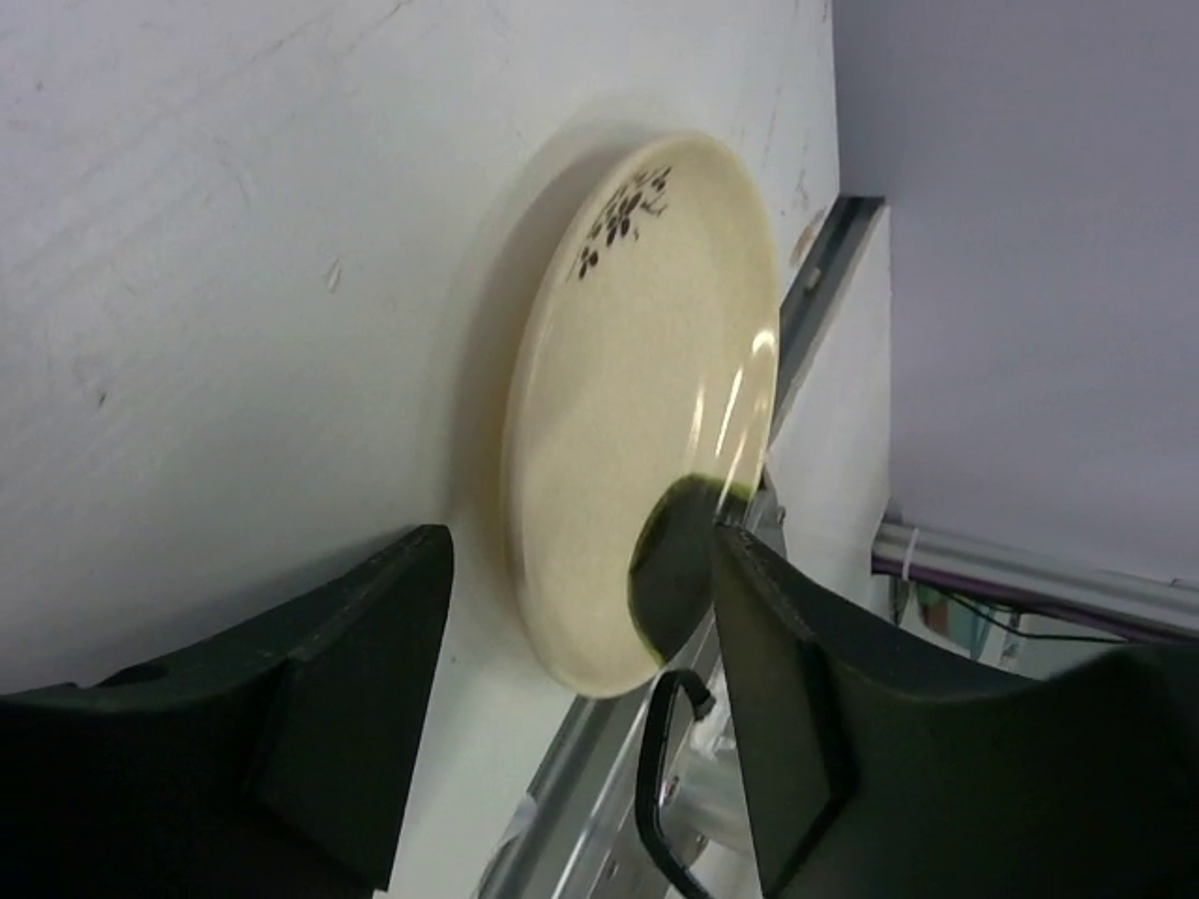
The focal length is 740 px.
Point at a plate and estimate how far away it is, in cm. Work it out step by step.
Position in the image: (628, 375)
Edges: (560, 681), (718, 142)
Size in the image = sqrt((718 - 560)^2 + (681 - 142)^2) = 562 px
True size ≈ 14.2 cm
Distance = focal length * true size / size in the image = 740 * 14.2 / 562 = 18.7 cm
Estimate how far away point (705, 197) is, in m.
0.205
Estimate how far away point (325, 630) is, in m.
0.090
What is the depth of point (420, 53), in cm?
12.0
